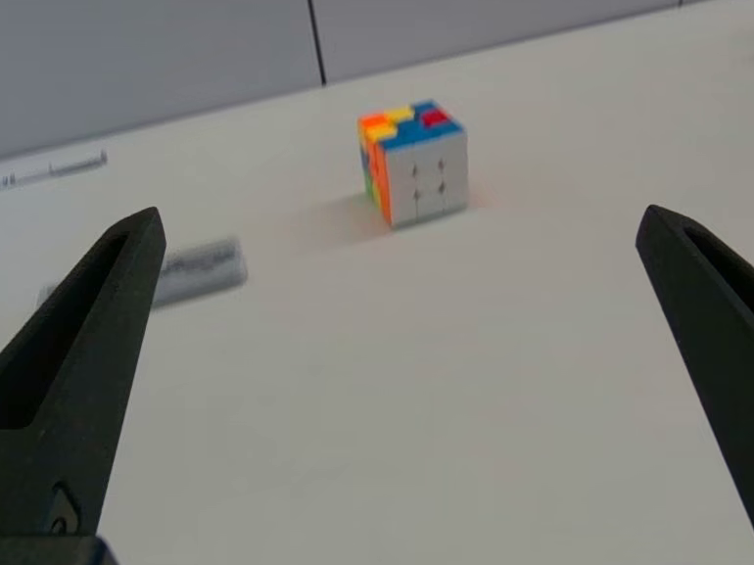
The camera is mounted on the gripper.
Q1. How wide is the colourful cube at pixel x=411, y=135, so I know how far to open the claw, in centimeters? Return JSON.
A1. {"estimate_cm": 7.0}

